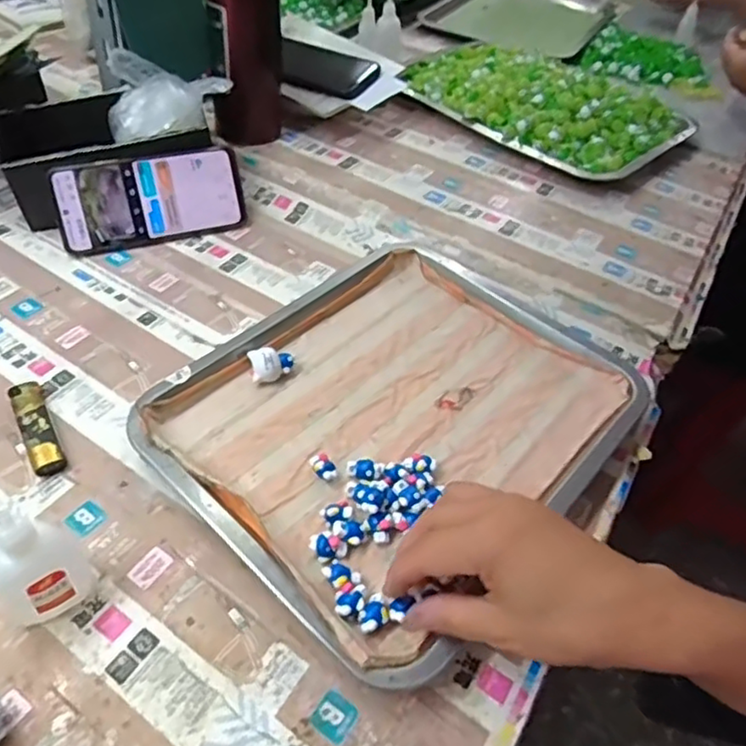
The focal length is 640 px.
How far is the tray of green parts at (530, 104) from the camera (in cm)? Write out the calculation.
Opposite edges: (406, 68), (668, 150)
Physical size parallel to the image plane ~ 34.4 cm
Size in the image = sqrt((668 - 406)**2 + (150 - 68)**2) = 275 px
Distance from the camera = focal length * physical size / size in the image = 640 * 34.4 / 275 = 80.1 cm
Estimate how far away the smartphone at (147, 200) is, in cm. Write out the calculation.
Opposite edges: (56, 214), (240, 183)
Physical size parallel to the image plane ~ 17.6 cm
Size in the image = sqrt((240 - 56)**2 + (214 - 183)**2) = 187 px
Distance from the camera = focal length * physical size / size in the image = 640 * 17.6 / 187 = 60.2 cm
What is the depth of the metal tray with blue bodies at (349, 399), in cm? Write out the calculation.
Opposite edges: (623, 359), (332, 653)
Physical size parallel to the image plane ~ 30.6 cm
Size in the image = sqrt((623 - 332)**2 + (653 - 359)**2) = 414 px
Distance from the camera = focal length * physical size / size in the image = 640 * 30.6 / 414 = 47.3 cm
